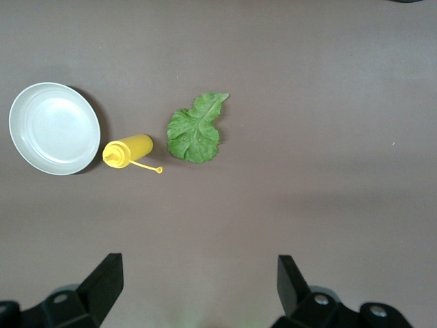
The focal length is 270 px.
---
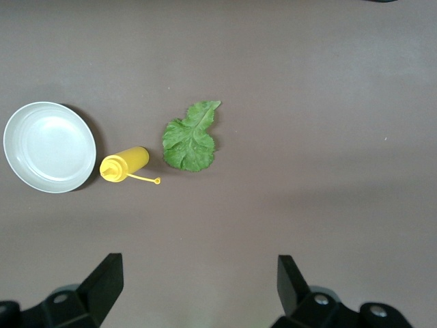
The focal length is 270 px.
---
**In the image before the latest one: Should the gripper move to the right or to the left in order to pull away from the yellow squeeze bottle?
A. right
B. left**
A

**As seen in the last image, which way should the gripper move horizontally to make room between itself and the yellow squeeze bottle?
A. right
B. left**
A

